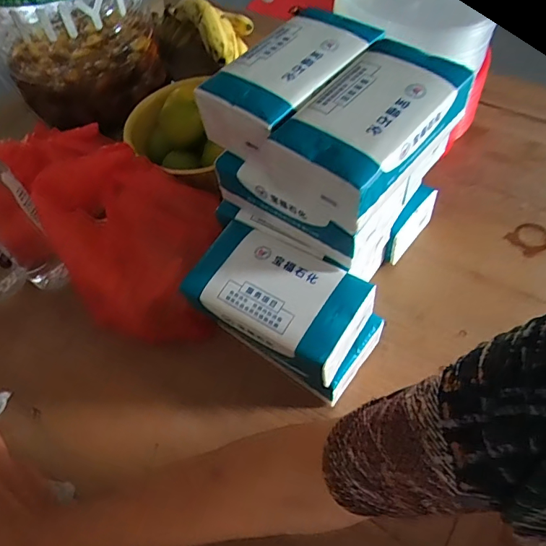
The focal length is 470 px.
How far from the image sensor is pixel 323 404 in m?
0.467

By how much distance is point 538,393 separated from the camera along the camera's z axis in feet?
0.664

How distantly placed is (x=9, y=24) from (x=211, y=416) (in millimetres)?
541

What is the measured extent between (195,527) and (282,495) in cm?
7.0

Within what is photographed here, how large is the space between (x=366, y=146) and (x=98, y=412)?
0.371 meters

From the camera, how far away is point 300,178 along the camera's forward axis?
1.201ft

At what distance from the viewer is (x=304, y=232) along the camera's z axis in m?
0.419

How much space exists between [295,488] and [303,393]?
163mm

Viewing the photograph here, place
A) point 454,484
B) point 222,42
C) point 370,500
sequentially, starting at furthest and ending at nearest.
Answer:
point 222,42, point 370,500, point 454,484

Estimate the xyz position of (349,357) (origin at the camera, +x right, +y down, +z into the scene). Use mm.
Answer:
(72, 79, 437)

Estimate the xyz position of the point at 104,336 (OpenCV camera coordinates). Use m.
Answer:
(-0.186, 0.071, 0.517)

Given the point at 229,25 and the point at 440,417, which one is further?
the point at 229,25

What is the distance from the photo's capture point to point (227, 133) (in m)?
0.408

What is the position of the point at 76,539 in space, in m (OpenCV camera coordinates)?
(-0.144, 0.195, 0.343)

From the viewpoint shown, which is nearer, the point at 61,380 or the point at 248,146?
the point at 248,146

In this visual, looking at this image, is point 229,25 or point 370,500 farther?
point 229,25

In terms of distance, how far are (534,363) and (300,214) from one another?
23.2cm

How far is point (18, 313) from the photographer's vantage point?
561 mm

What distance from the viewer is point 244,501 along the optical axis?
32.1 cm

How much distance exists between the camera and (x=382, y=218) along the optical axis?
407 mm

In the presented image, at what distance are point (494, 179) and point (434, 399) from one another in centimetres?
47.0

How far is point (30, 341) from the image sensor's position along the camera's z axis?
53.8 centimetres

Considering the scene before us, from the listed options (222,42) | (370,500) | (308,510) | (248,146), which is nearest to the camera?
(370,500)
